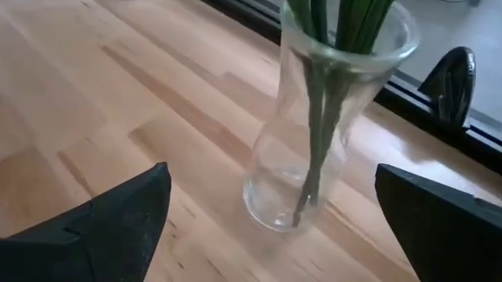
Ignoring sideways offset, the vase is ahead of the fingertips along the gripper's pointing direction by 0.6 cm.
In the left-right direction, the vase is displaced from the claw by 1.3 cm right.
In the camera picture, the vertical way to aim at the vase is up.
